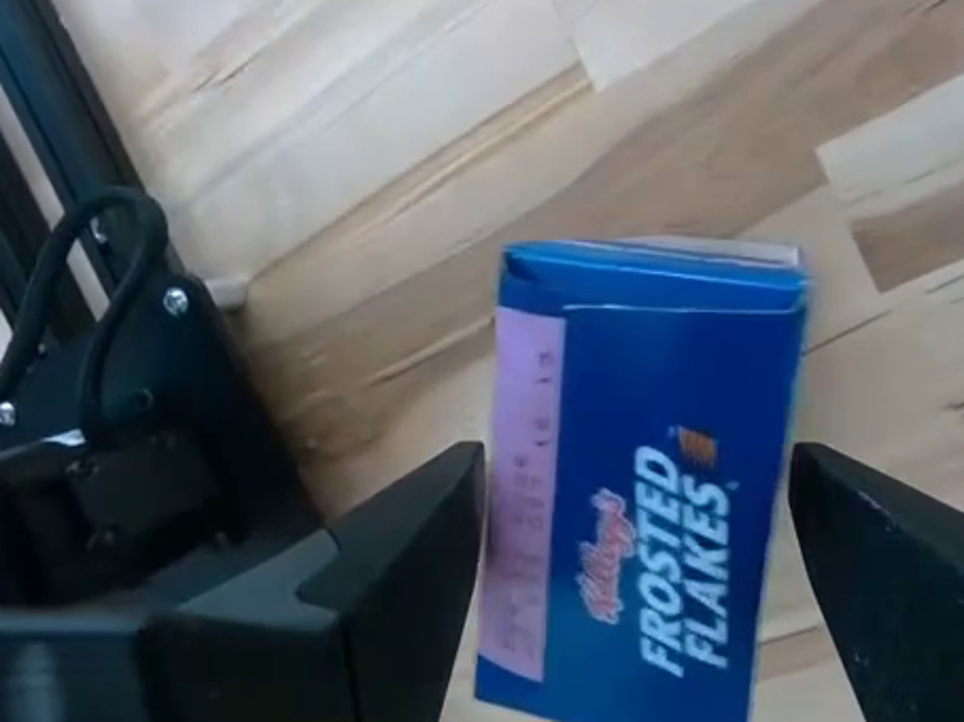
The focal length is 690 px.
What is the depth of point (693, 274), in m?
0.088
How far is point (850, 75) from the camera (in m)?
0.185
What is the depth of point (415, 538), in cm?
7.4
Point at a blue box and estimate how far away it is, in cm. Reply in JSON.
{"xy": [648, 325], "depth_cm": 8.9}
